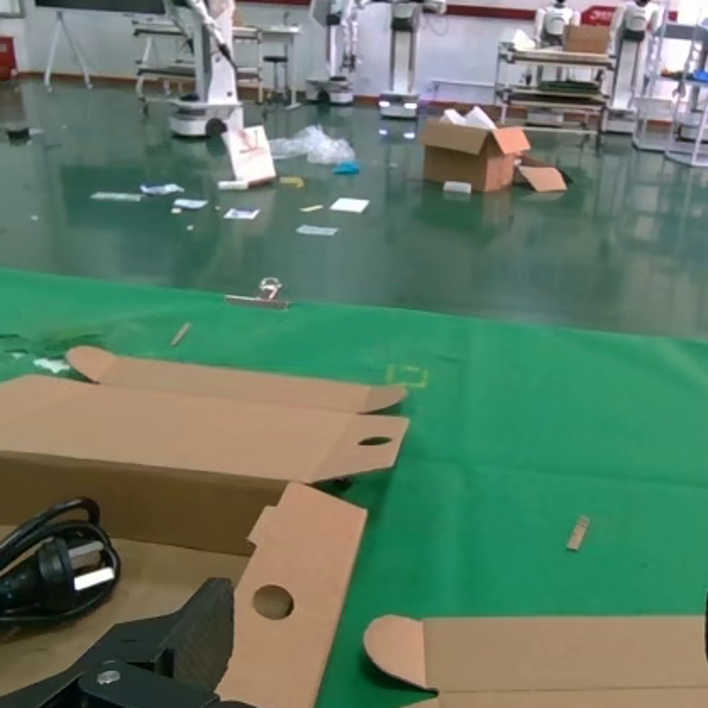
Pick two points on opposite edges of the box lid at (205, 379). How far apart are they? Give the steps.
Real size ≈ 29.5 cm
Endpoints: (69, 362), (396, 404)
Size in pixels = √((396 − 69)² + (404 − 362)²) = 330 px
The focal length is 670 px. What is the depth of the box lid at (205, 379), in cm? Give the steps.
Depth = focal length × real size ÷ size in pixels = 670 × 29.5 ÷ 330 = 59.9 cm
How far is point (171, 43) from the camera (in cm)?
555.8
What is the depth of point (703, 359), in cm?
68.7
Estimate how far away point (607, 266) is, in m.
3.098
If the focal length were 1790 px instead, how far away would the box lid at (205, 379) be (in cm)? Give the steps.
Depth = focal length × real size ÷ size in pixels = 1790 × 29.5 ÷ 330 = 160.0 cm
